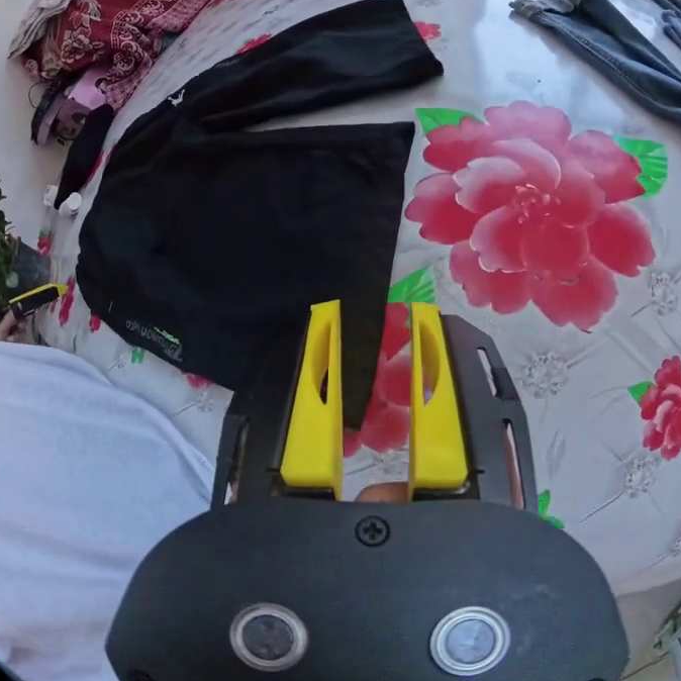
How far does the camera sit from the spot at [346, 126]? Approximately 7.7 in
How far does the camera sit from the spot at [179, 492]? Approximately 9.7 in
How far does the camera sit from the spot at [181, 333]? Approximately 9.8 in
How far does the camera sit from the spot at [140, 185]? Approximately 12.0 in
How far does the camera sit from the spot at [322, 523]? Approximately 1.9 in
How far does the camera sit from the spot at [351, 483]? Approximately 7.2 in
